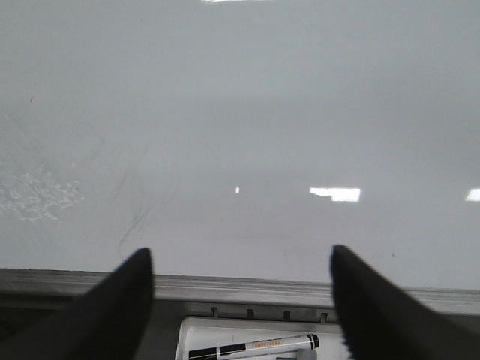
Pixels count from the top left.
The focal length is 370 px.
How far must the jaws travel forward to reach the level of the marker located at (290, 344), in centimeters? About 21.2 cm, forward only.
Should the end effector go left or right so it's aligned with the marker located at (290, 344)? Right, judging by the image.
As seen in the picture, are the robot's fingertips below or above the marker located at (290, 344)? In the picture, the robot's fingertips are above the marker located at (290, 344).
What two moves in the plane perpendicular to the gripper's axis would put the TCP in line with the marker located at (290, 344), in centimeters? It's 5.4 cm to the right and 24.6 cm down in the gripper's frame.
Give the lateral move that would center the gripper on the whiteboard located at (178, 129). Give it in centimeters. Close to 4.9 cm to the left.
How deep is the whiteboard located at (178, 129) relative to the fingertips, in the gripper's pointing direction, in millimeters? About 185 mm, forward only.
